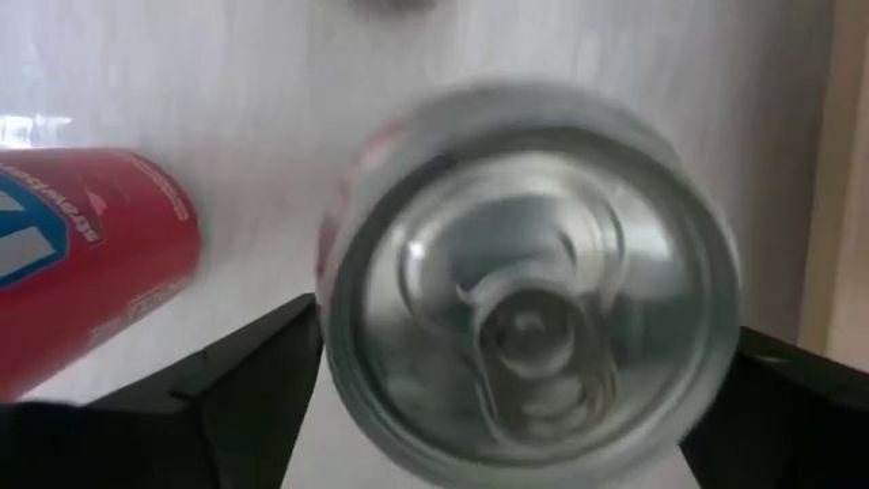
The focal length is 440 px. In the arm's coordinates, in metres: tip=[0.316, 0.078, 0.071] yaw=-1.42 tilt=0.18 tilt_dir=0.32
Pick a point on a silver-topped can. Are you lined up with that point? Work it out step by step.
Silver-topped can: at (530, 277)
Going straight down, the gripper lands at: (473, 319)
Error right in the image: about 0.006 m
Error up in the image: about 0.020 m
Image right, in the arm's axes = (cos(yaw), sin(yaw)) = (cos(-1.42), sin(-1.42)) = (0.150, -0.989)
Image up, in the arm's axes = (-sin(yaw), cos(yaw)) = (0.989, 0.150)
Move = error right * image right + error up * image up = 0.006 * (0.150, -0.989) + 0.020 * (0.989, 0.150) = (0.021, -0.003) m
Goal = tip + move = (0.316, 0.078) + (0.021, -0.003) = (0.337, 0.075) m
Length of the move = sqrt(0.021^2 + (-0.003)^2) = 0.021 m
Lined up (within 0.02 m)? 0.021 >= 0.02, so no
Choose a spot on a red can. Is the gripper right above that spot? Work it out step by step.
Red can: at (101, 242)
Going straight down, the gripper lands at: (473, 319)
Error right in the image: about -0.103 m
Error up in the image: about 0.017 m
Image right, in the arm's axes = (cos(yaw), sin(yaw)) = (cos(-1.42), sin(-1.42)) = (0.150, -0.989)
Image up, in the arm's axes = (-sin(yaw), cos(yaw)) = (0.989, 0.150)
Move = error right * image right + error up * image up = -0.103 * (0.150, -0.989) + 0.017 * (0.989, 0.150) = (0.001, 0.104) m
Goal = tip + move = (0.316, 0.078) + (0.001, 0.104) = (0.317, 0.182) m
Length of the move = sqrt(0.001^2 + 0.104^2) = 0.104 m
Lined up (within 0.02 m)? 0.104 >= 0.02, so no
